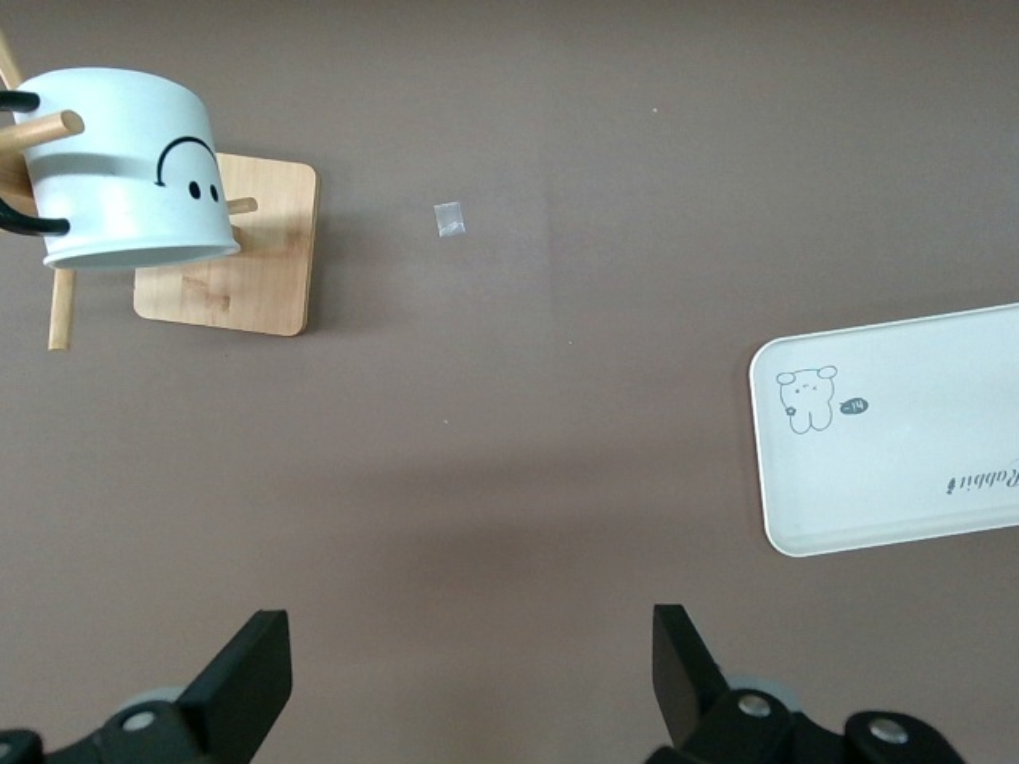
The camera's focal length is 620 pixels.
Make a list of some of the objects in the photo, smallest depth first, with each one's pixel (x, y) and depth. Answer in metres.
white mug: [142, 185]; 0.301 m
wooden mug rack: [265, 287]; 0.572 m
clear tape piece: [449, 222]; 0.578 m
white rectangular tray: [901, 432]; 0.597 m

